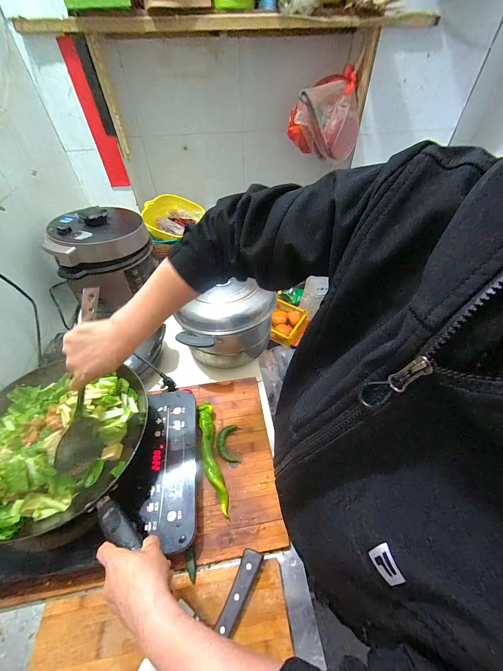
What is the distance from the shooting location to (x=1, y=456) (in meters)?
0.460

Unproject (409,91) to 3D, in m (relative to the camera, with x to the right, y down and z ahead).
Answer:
(0.599, -0.925, 1.003)

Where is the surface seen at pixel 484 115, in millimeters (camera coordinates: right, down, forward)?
(997, -942, 1133)

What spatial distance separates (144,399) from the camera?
1.847ft

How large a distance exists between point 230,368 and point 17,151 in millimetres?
1081

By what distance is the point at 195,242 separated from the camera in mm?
334

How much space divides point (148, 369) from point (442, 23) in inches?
56.68

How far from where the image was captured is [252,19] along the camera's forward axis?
2.790 ft

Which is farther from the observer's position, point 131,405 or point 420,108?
point 420,108

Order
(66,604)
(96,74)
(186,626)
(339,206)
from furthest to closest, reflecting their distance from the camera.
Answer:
(96,74)
(66,604)
(186,626)
(339,206)

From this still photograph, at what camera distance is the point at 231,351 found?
69.9cm

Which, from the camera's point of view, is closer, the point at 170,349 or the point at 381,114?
the point at 170,349

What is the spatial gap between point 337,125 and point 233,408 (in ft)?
3.684

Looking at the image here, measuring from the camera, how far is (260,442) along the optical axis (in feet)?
1.954

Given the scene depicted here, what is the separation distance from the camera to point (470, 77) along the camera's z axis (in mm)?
969

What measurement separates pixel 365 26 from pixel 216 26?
0.484m

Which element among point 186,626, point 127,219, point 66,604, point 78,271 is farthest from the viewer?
point 127,219

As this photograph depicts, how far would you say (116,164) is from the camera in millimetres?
1151

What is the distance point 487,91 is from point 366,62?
21.97 inches

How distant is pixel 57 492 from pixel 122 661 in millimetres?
256

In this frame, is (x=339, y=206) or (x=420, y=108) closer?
(x=339, y=206)

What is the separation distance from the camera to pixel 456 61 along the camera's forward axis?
37.09 inches

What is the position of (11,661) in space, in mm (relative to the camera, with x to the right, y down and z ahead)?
(-359, 487, 395)
